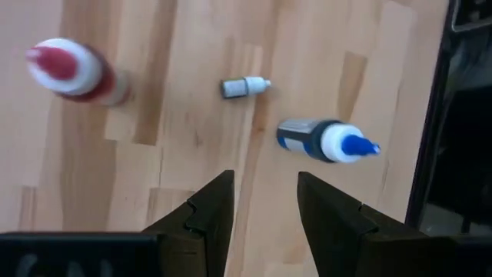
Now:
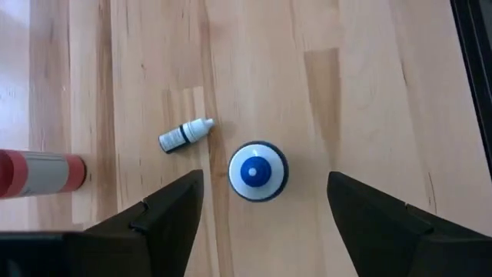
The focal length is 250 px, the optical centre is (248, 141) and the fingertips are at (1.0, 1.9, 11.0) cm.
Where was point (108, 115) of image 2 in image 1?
[165, 40]
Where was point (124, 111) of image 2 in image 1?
[183, 42]
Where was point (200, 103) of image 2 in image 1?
[257, 62]
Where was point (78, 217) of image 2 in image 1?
[112, 134]
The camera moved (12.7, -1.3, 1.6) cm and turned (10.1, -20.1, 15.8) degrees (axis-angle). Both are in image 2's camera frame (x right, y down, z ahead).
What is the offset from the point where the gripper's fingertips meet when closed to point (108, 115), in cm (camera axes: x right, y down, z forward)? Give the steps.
Same point in image 1: (165, 40)
Lens distortion: small
Corrected for the turn = (165, 40) rotated by (-10.1, 20.1, -15.8) degrees = (241, 105)
Parallax in x = 241 - 108 = 133 px
Pixels from centre = 241 - 248 = -7 px
Depth = (focal length * move right - pixels from centre * move ahead) / parallax = (250 * 12.7 - (-7) * 1.6) / 133 = (3175 - (-11.2)) / 133 = 3186.2 / 133 = 24.0 cm
Right of the camera = (x - centre x) * depth / focal length = (108 - 248) * 24.0 / 250 = -13.4 cm
Down from the camera = (y - centre y) * depth / focal length = (115 - 141) * 24.0 / 250 = -2.5 cm
From the fingertips = (right, down, depth) - fingertips = (-13.4, -2.5, 24.0) - (1.0, 1.9, 11.0) = (-14.4, -4.4, 13.0) cm
Between the fingers? no
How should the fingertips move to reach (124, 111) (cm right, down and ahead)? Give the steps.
Same point in image 1: (183, 42)
Lens distortion: small
Corrected for the turn = (183, 42) rotated by (-10.1, 20.1, -15.8) degrees = (256, 101)
Parallax in x = 256 - 124 = 132 px
Pixels from centre = 256 - 248 = 8 px
Depth = (focal length * move right - pixels from centre * move ahead) / parallax = (250 * 12.7 - 8 * 1.6) / 132 = (3175 - 12.8) / 132 = 3162.2 / 132 = 24.0 cm
Right of the camera = (x - centre x) * depth / focal length = (124 - 248) * 24.0 / 250 = -11.9 cm
Down from the camera = (y - centre y) * depth / focal length = (111 - 141) * 24.0 / 250 = -2.9 cm
From the fingertips = (right, down, depth) - fingertips = (-11.9, -2.9, 24.0) - (1.0, 1.9, 11.0) = (-12.9, -4.8, 13.0) cm
Between the fingers? no
